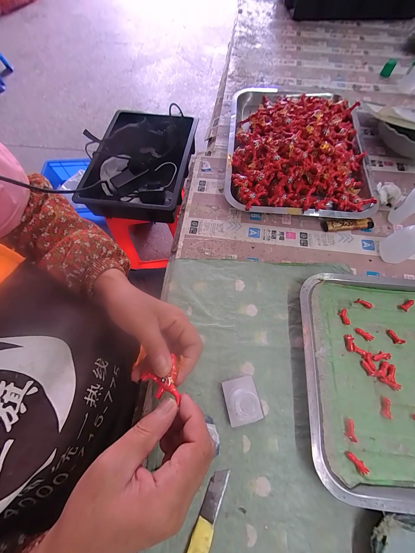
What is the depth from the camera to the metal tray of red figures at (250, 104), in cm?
41.9
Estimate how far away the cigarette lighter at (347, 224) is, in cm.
37.3
